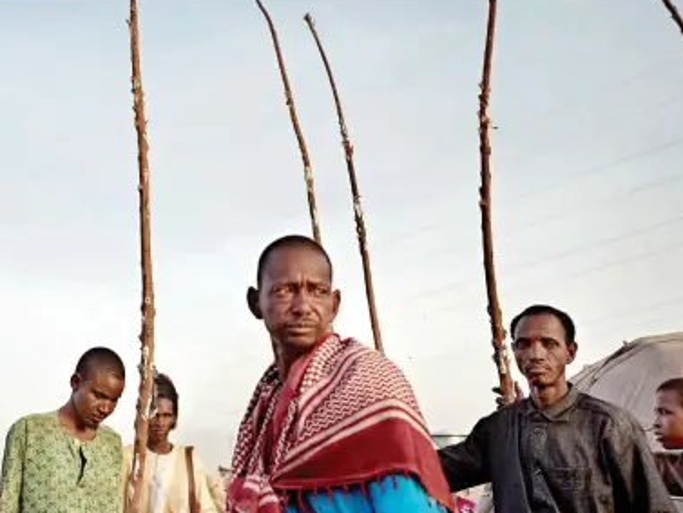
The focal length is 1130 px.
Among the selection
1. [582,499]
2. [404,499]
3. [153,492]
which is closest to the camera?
[404,499]

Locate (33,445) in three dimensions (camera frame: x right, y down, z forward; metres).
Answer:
(-1.55, 0.95, 5.59)

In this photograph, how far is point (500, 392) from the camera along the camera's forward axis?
6.63 meters

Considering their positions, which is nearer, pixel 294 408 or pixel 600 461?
pixel 294 408

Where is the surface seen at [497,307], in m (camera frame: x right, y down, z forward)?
(0.90, 0.29, 6.59)

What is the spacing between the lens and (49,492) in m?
5.56

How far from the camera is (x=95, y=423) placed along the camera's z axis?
5822 millimetres

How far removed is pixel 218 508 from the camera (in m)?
7.09

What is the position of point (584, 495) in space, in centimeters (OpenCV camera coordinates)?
(92, 91, 433)

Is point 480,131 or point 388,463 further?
point 480,131

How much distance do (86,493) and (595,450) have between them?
8.75 ft

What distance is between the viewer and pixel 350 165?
8.86m

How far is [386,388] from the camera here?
111 inches

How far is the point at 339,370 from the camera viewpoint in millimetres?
2894

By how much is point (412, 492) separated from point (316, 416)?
1.04ft

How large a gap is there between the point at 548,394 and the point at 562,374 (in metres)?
0.12

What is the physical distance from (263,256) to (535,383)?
6.00 feet

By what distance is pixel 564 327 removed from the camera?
15.4 ft

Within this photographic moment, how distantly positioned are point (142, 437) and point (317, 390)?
3.89m

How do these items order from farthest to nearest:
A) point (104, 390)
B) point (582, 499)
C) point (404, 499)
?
point (104, 390) > point (582, 499) > point (404, 499)

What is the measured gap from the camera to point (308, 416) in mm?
2844

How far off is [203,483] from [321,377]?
14.2 ft
